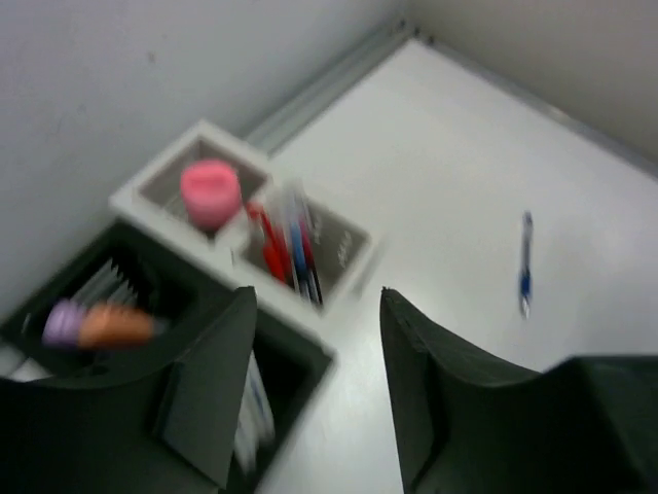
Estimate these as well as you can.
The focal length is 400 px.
Prompt: Point (166,462) or the lilac marker at (64,323): which one is nearer the camera?
Response: point (166,462)

Prompt: Point (350,417) or point (322,43): which one is nearer the camera?
Response: point (350,417)

Prompt: Point (623,343) or point (53,344): which one is nearer the camera?
Response: point (53,344)

Prompt: Point (618,68) or point (463,45): which one is nearer the camera?
Response: point (618,68)

